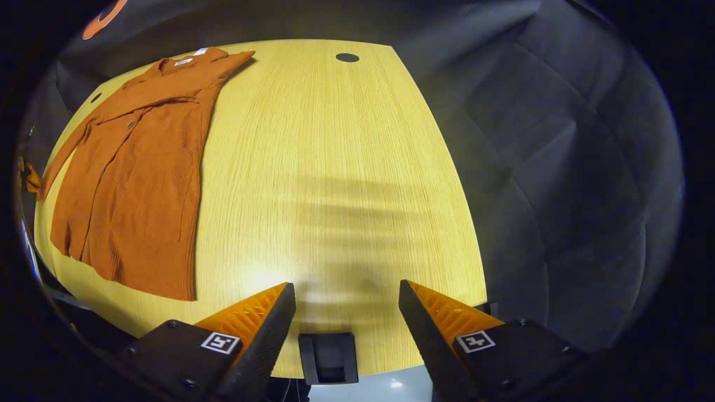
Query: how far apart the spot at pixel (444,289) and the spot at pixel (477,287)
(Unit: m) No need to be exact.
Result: approximately 0.05 metres
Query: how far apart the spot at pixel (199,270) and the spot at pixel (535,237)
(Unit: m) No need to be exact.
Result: approximately 0.78 metres
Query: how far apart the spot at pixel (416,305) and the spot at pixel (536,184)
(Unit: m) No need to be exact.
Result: approximately 0.62 metres
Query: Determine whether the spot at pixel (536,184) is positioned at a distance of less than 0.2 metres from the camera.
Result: no
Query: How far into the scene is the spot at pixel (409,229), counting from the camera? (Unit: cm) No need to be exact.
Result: approximately 26 centimetres
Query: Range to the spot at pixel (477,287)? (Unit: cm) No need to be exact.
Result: approximately 24 centimetres
